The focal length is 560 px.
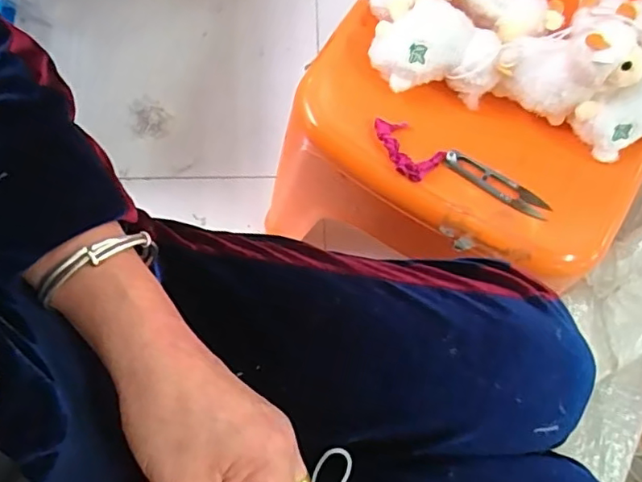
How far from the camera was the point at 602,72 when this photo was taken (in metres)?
0.46

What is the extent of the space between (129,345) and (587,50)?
0.41 m

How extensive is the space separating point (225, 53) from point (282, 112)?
0.14 m

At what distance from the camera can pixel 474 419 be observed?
335 millimetres

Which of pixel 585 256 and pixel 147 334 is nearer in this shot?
pixel 147 334

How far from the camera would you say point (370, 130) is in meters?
0.52

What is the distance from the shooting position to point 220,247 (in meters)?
0.38

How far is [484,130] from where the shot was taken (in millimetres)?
535

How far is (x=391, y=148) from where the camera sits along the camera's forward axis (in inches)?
19.85

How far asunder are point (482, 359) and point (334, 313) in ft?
0.30

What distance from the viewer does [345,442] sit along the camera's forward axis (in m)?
0.36

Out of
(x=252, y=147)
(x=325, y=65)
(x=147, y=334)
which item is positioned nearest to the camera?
(x=147, y=334)

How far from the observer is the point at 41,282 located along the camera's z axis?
0.951ft

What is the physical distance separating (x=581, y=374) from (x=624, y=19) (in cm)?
30.3

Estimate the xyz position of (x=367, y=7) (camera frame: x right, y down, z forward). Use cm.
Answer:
(4.6, -22.9, 55.3)

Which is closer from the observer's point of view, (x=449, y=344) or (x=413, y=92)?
(x=449, y=344)

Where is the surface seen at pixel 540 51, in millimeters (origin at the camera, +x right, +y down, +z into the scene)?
(196, -169, 505)

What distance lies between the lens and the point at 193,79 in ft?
2.89

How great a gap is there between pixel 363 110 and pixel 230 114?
1.304 ft

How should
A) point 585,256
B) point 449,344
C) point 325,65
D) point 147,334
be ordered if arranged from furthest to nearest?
point 325,65 > point 585,256 > point 449,344 > point 147,334

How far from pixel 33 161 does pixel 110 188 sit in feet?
0.14

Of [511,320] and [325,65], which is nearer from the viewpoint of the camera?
[511,320]

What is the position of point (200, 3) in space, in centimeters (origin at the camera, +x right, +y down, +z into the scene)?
(-19.6, -38.5, 91.4)
